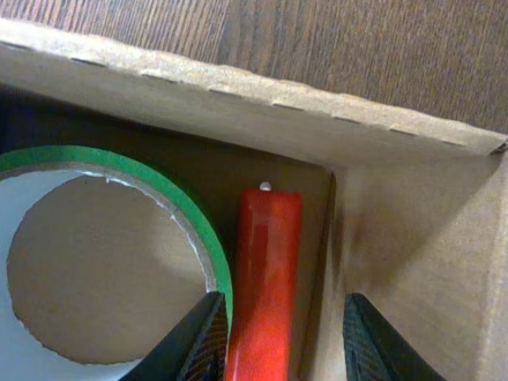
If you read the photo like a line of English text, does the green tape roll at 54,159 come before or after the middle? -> before
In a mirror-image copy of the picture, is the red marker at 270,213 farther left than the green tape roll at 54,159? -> yes
